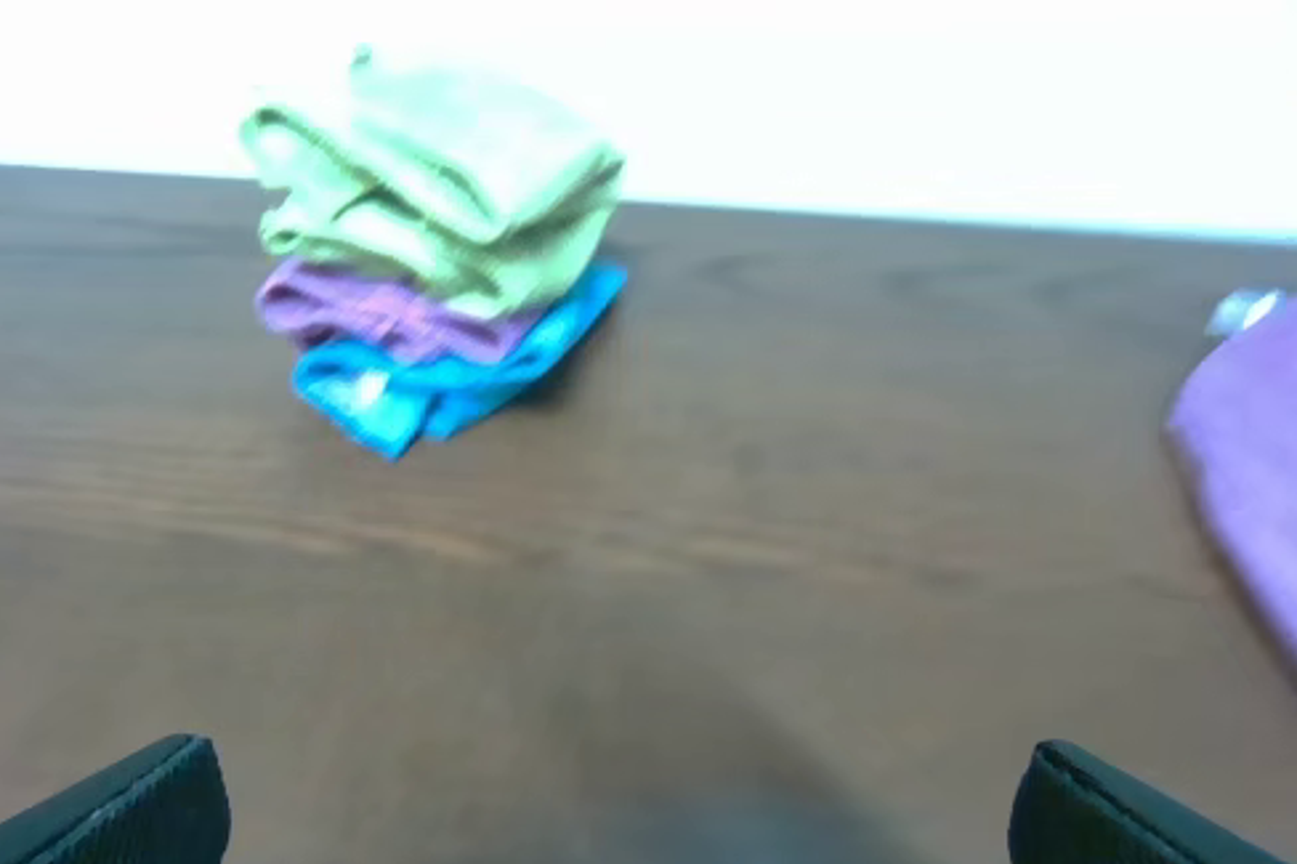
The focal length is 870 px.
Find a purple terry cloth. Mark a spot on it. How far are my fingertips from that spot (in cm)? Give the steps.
Where the fingertips would meet: at (602, 785), depth ≈ 9.5 cm
Purple terry cloth: at (325, 304), depth ≈ 36.1 cm
Forward = object depth − fingertip depth = 36.1 − 9.5 = 26.6 cm
Right of the fingertips ≈ -11.9 cm
Down from the fingertips ≈ -10.7 cm
Total distance = √(forward² + right² + down²) = √(26.6² + (-11.9)² + (-10.7)²) = 31.0 cm
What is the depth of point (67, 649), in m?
0.29
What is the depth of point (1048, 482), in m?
0.39
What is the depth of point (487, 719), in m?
0.28
